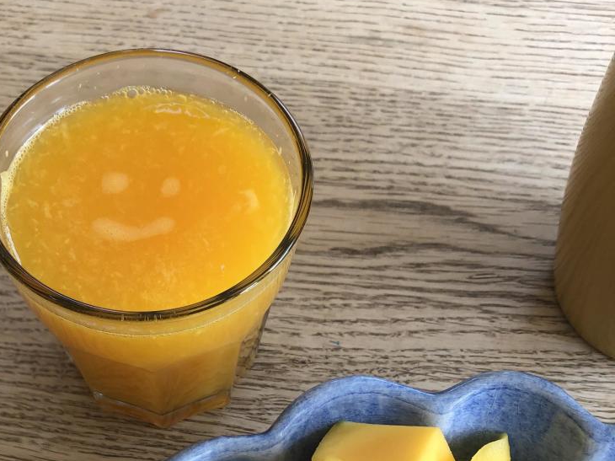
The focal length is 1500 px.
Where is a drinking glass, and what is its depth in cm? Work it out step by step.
Location: (163, 338)
Opposite edges: (120, 53), (175, 419)
Size in pixels = √((175 − 120)² + (419 − 53)²) = 370 px
Real size ≈ 9.4 cm
Distance from the camera = focal length × real size / size in pixels = 1500 × 9.4 / 370 = 38.1 cm
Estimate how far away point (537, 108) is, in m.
0.443
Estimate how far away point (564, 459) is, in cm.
35.7
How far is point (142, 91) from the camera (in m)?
0.395
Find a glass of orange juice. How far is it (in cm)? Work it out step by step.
Location: (149, 222)
Opposite edges: (117, 53), (182, 415)
Size in pixels = √((182 − 117)² + (415 − 53)²) = 368 px
Real size ≈ 9.4 cm
Distance from the camera = focal length × real size / size in pixels = 1500 × 9.4 / 368 = 38.3 cm
